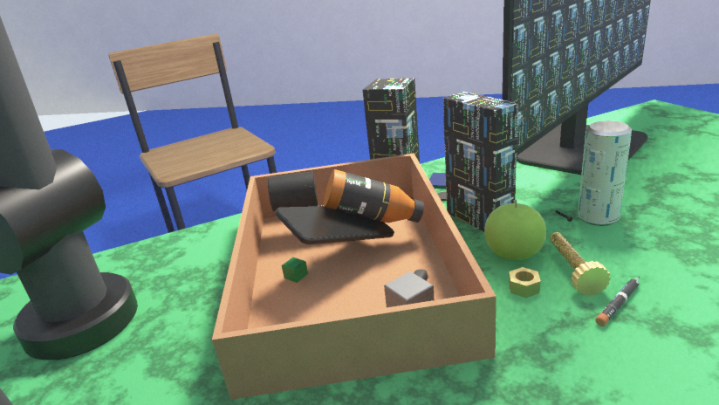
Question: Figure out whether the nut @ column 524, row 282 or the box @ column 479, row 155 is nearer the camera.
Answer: The nut

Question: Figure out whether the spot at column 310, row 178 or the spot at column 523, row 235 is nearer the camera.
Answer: The spot at column 523, row 235

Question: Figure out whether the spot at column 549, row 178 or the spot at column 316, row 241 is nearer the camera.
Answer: The spot at column 316, row 241

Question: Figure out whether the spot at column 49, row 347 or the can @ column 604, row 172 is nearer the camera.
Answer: The spot at column 49, row 347

